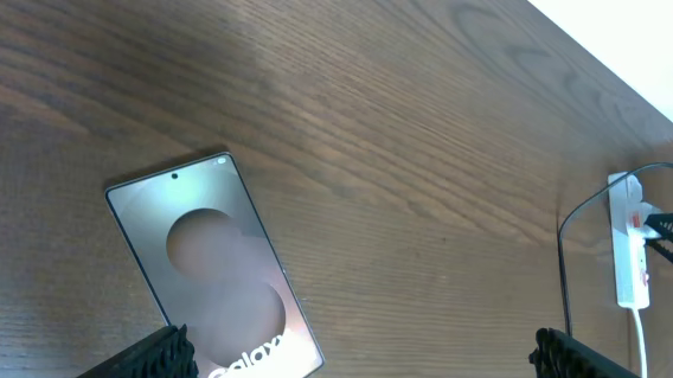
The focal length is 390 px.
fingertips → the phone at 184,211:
18.6 cm
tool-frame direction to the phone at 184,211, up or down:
down
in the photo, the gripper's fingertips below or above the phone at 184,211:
below
